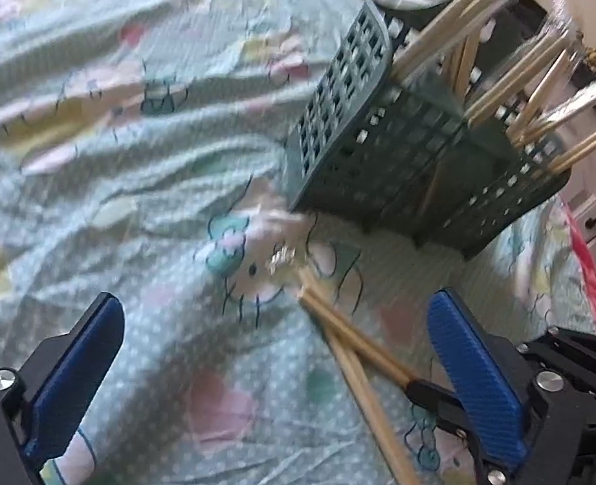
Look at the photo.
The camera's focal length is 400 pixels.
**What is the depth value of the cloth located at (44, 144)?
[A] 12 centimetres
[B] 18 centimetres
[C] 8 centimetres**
[B] 18 centimetres

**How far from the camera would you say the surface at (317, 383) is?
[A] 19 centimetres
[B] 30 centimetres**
[A] 19 centimetres

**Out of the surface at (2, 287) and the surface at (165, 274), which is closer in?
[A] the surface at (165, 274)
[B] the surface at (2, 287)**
[B] the surface at (2, 287)

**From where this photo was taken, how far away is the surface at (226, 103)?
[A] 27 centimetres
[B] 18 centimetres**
[A] 27 centimetres

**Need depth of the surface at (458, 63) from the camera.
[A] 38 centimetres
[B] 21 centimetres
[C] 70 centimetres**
[B] 21 centimetres

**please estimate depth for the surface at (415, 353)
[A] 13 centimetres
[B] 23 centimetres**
[B] 23 centimetres

